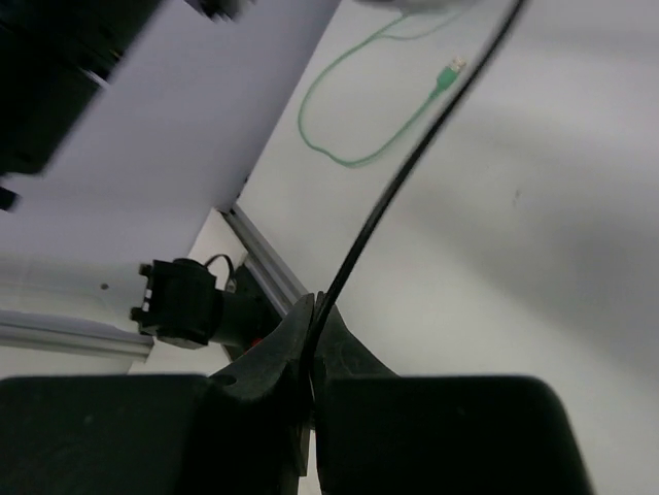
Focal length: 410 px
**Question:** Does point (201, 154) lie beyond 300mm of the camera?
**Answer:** yes

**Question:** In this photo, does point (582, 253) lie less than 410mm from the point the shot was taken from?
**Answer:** yes

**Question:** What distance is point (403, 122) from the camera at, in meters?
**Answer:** roughly 0.417m

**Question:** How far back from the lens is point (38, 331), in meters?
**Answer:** roughly 0.604m

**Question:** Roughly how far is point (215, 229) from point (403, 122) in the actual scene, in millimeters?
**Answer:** roughly 383mm

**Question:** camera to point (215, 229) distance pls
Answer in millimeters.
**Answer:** roughly 676mm

